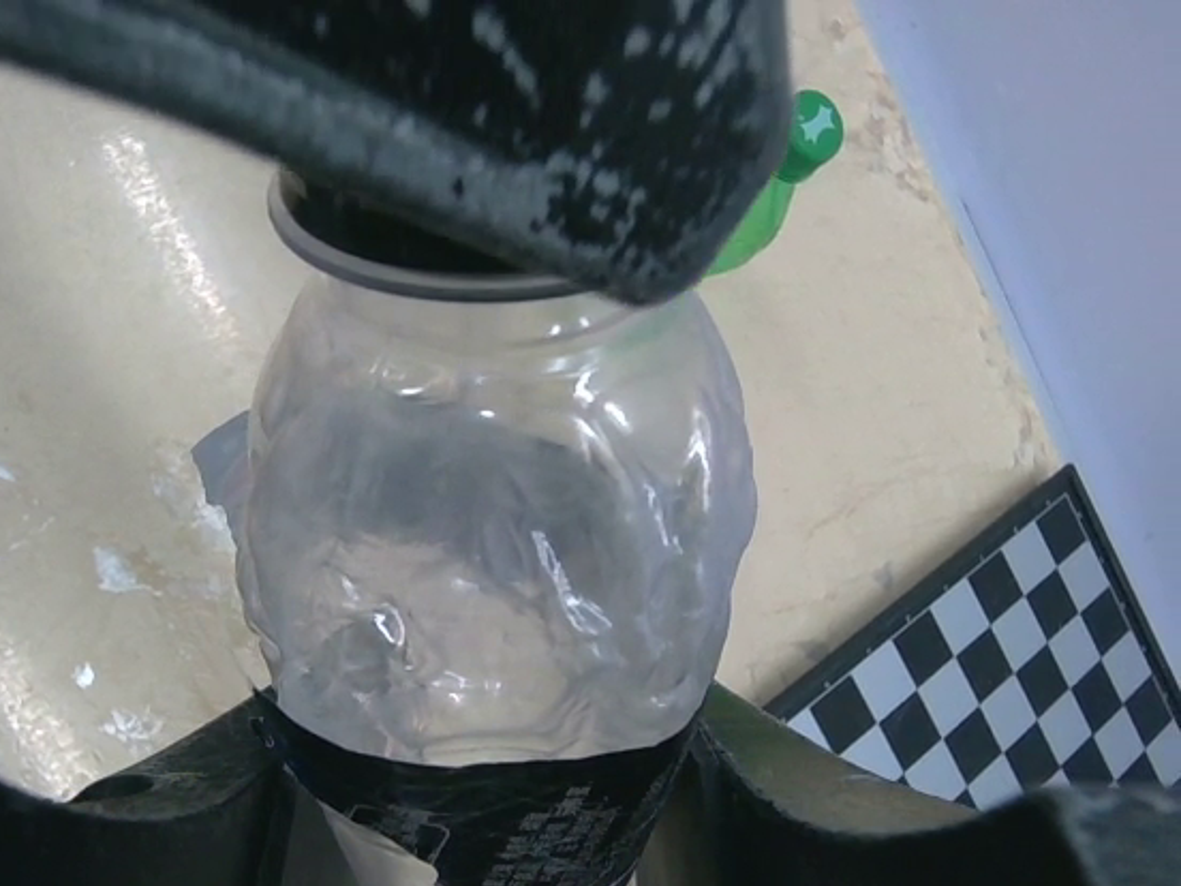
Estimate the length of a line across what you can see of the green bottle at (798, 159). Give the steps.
True size: about 7.9 cm
Opposite edges: (749, 259), (829, 98)
Apparent size = sqrt((829 - 749)^2 + (259 - 98)^2) = 180 px
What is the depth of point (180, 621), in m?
0.389
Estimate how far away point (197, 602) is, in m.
0.392
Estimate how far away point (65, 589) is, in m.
0.374
